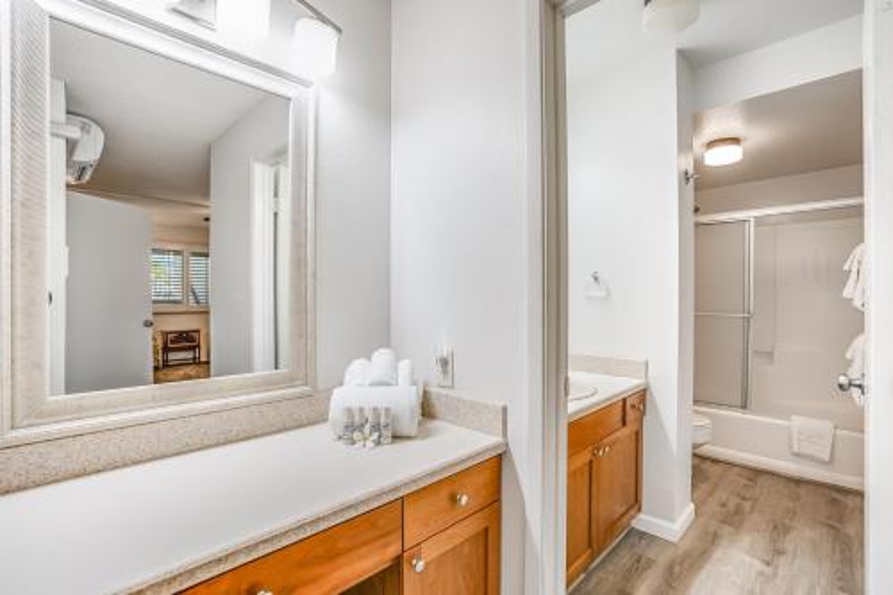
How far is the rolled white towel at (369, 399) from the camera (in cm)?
120.8
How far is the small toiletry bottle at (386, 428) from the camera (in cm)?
118.2
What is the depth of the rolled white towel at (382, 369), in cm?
126.8
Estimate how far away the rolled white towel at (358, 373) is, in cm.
130.0
